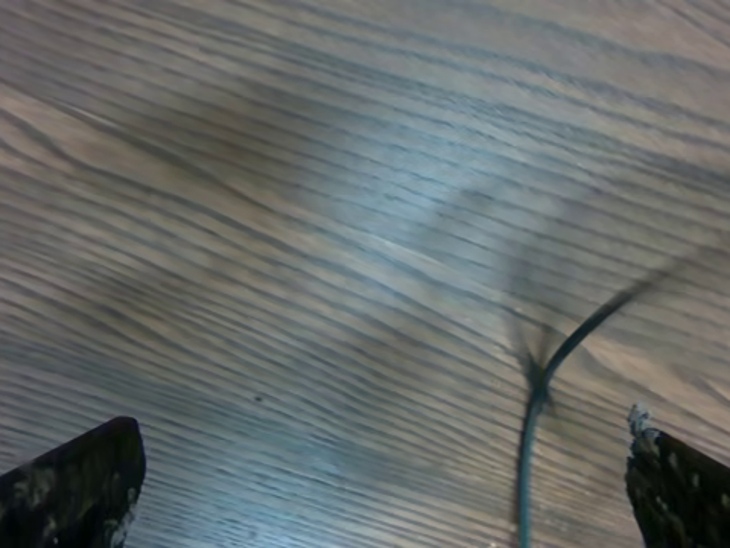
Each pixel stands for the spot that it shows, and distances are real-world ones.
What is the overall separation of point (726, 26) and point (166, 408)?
0.25 meters

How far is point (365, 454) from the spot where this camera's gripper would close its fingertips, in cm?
9.2

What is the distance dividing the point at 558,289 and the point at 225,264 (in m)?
0.12

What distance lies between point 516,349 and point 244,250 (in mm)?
105

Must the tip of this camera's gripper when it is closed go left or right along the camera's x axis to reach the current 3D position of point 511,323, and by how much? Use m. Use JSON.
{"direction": "right", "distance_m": 0.050}

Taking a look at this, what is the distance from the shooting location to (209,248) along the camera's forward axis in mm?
167

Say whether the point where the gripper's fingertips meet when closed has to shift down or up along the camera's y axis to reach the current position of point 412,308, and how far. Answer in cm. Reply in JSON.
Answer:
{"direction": "up", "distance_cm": 2.2}

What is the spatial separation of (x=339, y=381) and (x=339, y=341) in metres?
0.01

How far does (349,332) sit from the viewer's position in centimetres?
17.5

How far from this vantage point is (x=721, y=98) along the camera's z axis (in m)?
0.18

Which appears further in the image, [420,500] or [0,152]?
[420,500]

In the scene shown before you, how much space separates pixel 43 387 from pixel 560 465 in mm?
187

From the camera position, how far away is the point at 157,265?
6.51 inches

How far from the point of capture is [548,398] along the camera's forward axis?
187 millimetres

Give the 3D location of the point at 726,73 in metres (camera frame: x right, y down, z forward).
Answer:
(0.140, -0.078, 0.182)

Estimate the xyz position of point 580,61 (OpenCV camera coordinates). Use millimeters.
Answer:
(78, -77, 175)

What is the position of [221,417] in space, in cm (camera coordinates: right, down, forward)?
(-4.9, 5.0, 17.3)

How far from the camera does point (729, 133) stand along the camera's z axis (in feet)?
0.61

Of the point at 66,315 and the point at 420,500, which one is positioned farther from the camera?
the point at 420,500

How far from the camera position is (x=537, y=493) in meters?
0.19

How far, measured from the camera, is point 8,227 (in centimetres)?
15.9

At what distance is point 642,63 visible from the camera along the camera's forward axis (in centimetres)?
17.8

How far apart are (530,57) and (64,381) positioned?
0.632 feet

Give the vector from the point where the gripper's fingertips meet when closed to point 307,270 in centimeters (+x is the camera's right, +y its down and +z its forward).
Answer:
(-2.4, -3.5, 7.6)
